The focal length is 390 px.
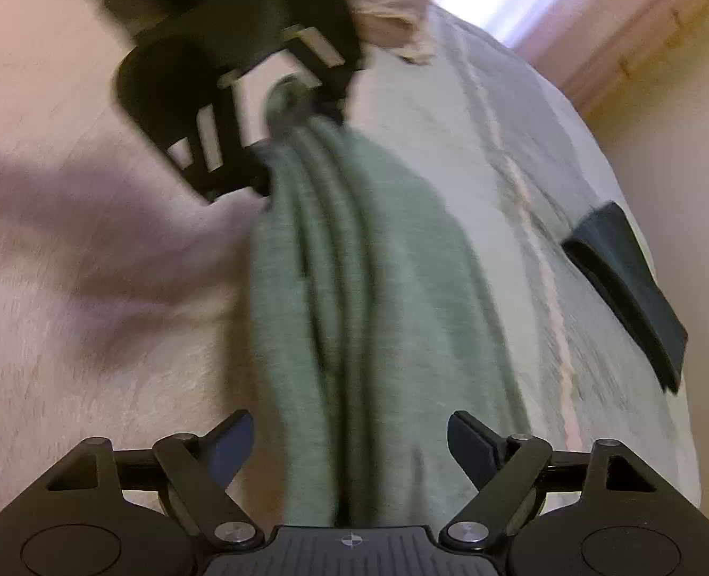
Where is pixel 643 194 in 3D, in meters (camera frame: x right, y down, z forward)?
(1.414, -0.490, 1.535)

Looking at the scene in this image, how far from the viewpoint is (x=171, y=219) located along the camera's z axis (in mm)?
292

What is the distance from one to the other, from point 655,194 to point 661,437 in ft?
5.132

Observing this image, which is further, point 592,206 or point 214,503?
point 592,206

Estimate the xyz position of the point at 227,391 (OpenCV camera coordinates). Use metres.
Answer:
(-0.085, 0.068, 0.251)

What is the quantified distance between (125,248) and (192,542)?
26.8cm

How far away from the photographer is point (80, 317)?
0.225 meters

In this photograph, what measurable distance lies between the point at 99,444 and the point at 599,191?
96.5 centimetres

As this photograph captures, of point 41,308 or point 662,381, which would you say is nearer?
point 41,308

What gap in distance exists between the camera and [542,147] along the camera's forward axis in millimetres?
729

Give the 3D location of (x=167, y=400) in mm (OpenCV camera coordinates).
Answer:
(-121, 71, 230)

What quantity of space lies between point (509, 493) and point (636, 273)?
718mm

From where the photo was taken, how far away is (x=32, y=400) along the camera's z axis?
18.3cm

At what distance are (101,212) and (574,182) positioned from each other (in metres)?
0.812

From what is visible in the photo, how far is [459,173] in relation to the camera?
1.732 ft

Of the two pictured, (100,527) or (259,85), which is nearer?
(100,527)

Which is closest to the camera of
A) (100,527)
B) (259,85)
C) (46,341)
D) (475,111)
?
(100,527)

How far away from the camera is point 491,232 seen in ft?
1.599

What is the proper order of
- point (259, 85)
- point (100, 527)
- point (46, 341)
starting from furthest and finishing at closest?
point (259, 85), point (46, 341), point (100, 527)

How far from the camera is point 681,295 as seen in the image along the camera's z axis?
127.8 cm

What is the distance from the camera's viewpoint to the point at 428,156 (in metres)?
0.513

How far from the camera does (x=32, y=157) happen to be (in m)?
0.256

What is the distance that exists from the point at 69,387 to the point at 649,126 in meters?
2.341
